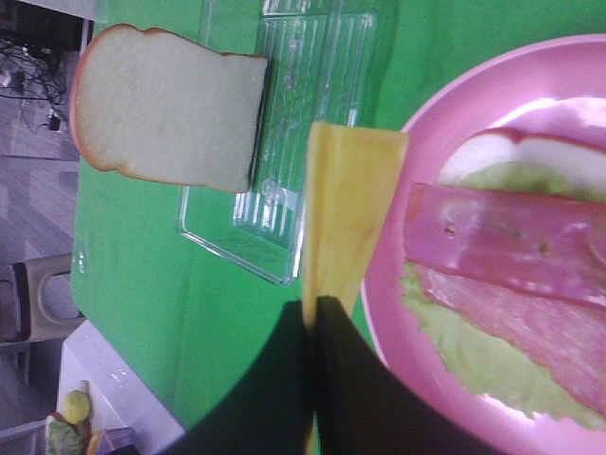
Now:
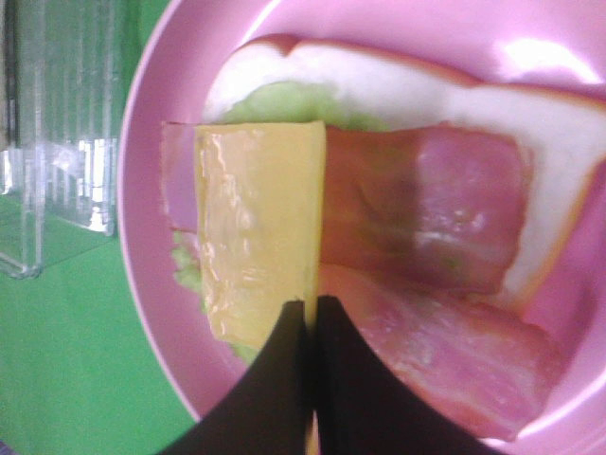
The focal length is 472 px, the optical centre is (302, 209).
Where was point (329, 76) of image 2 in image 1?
[555, 160]
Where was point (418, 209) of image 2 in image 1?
out of view
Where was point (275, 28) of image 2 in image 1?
[503, 124]
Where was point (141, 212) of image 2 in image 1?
[376, 247]
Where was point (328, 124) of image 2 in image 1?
[553, 194]
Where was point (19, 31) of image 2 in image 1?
[273, 111]
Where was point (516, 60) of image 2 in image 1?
out of view
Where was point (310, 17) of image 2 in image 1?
[534, 118]
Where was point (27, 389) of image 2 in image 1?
[225, 386]
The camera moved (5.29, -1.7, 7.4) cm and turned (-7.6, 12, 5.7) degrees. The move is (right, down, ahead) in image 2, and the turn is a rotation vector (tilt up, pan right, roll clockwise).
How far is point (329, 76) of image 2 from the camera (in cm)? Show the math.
In image 1: (555, 160)
Lens distortion: small
With the camera's turn undone = (555, 160) rotated by (7.6, -12, -5.7) degrees = (435, 83)
Disparity in x = 435 − 329 = 106 px
Pixels from centre = 435 − 302 = 133 px
Depth = (focal length × move right − pixels from centre × move ahead) ÷ disparity = (472 × 5.29 − 133 × 7.4) ÷ 106 = (2496.88 − 984.2) ÷ 106 = 1512.68 ÷ 106 = 14.3 cm
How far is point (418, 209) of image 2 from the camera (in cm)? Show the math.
In image 1: out of view, so can't triangulate
Estimated depth ≈ 13.2 cm
